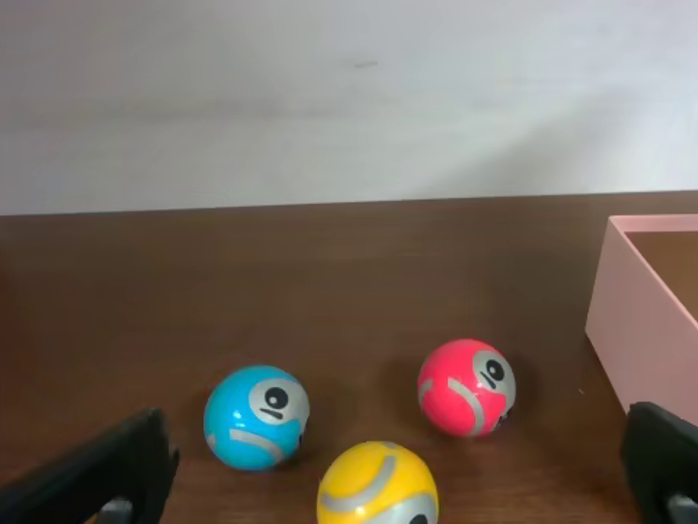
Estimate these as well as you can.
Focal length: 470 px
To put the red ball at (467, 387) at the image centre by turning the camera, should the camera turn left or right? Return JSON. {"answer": "right"}
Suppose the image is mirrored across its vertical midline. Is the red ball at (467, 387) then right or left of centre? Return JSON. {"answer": "left"}
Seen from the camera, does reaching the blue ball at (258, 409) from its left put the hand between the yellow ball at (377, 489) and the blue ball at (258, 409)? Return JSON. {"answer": "no"}
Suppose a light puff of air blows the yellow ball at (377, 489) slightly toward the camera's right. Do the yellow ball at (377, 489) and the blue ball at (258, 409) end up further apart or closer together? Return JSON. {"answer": "further apart"}
